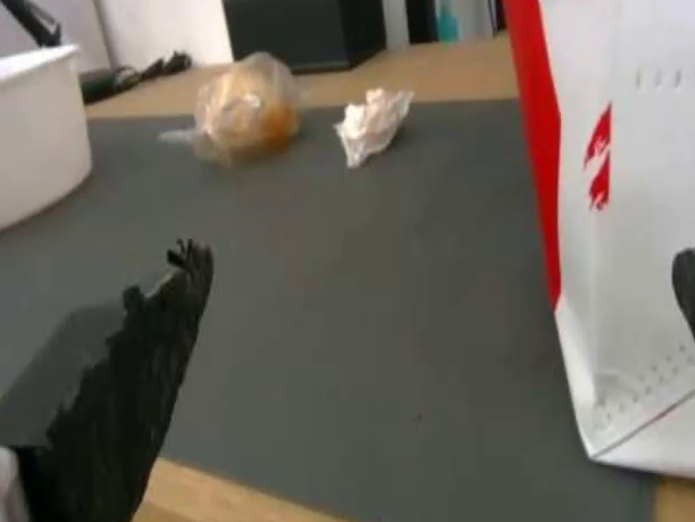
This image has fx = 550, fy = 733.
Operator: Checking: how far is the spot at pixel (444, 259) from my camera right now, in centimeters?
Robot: 31 centimeters
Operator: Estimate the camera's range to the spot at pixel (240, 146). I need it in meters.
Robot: 0.51 meters
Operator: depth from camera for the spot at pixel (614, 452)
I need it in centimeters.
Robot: 17 centimeters
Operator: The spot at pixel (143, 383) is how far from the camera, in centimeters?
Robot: 10 centimeters
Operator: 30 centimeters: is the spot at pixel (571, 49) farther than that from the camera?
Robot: no
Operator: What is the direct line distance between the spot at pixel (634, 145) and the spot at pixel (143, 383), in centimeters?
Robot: 13 centimeters
